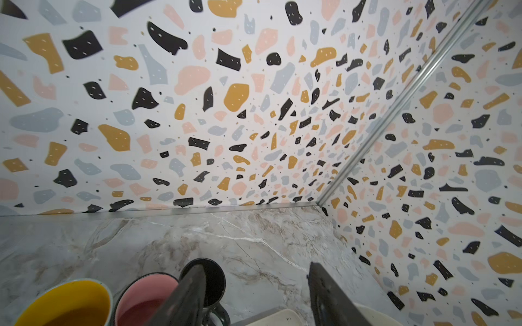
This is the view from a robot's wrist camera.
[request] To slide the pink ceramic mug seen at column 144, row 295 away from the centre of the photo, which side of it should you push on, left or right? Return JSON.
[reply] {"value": "right"}
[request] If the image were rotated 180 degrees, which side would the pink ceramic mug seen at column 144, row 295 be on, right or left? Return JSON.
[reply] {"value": "right"}
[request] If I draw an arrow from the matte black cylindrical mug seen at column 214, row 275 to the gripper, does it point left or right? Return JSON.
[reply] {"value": "right"}
